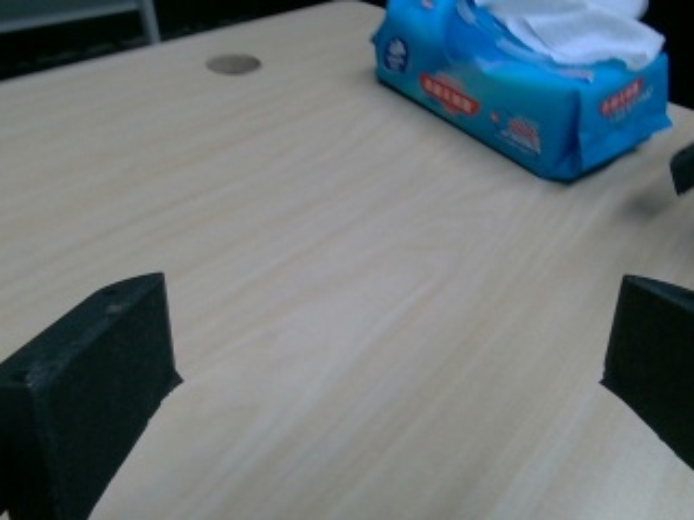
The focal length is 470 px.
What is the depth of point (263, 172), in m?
0.307
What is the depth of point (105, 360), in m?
0.069
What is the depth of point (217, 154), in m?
0.319
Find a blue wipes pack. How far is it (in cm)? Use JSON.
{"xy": [562, 115], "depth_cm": 28.7}
